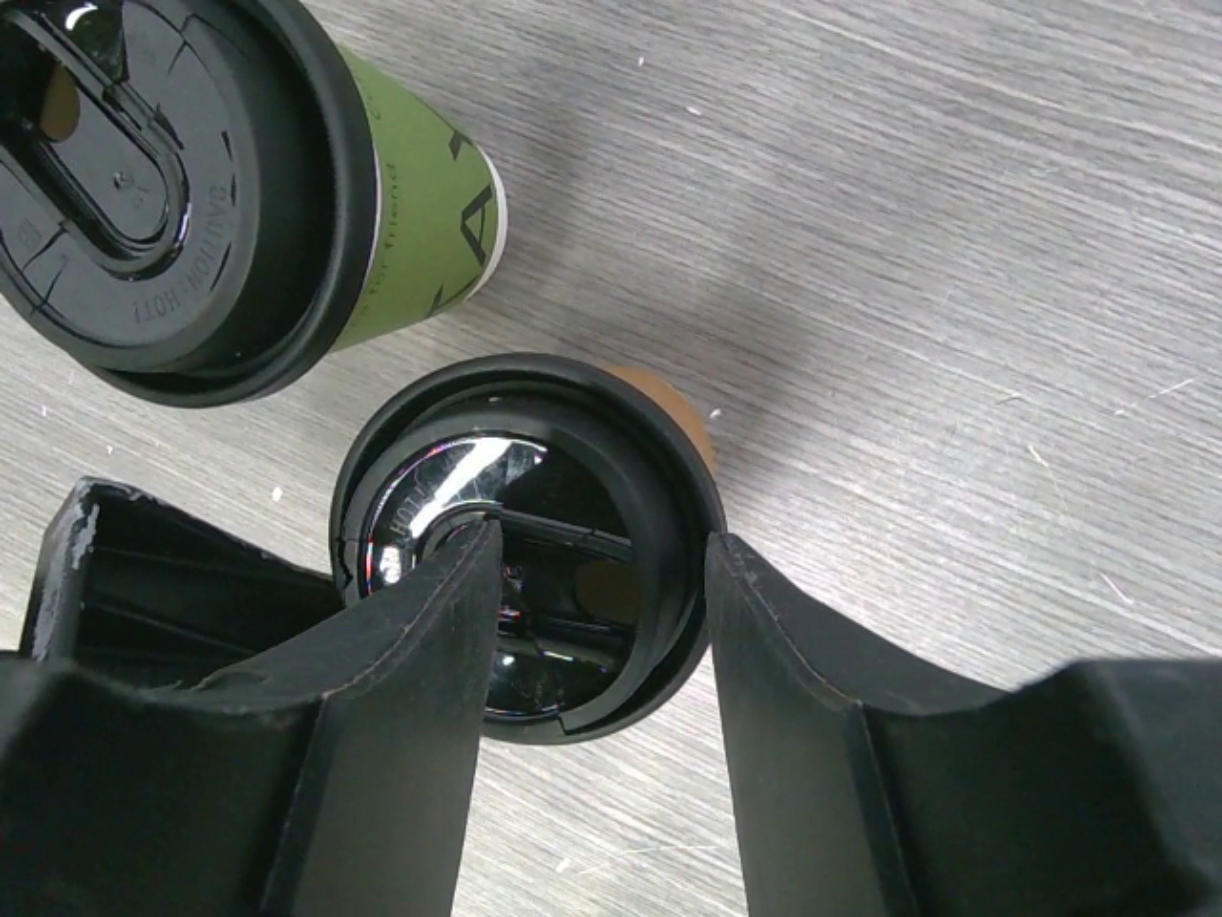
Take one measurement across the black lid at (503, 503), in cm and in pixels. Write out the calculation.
Real size ~ 8.5 cm
Edges: (395, 399), (684, 677)
Size in the image = sqrt((684 - 395)**2 + (677 - 399)**2) = 401 px
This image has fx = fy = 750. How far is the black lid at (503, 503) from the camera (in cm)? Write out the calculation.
Distance = focal length * real size / size in the image = 750 * 8.5 / 401 = 15.9 cm
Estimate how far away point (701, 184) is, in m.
0.225
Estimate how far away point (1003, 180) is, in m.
0.205
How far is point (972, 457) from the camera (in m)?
0.224
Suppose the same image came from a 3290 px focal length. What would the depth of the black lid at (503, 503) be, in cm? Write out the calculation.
Distance = focal length * real size / size in the image = 3290 * 8.5 / 401 = 69.7 cm
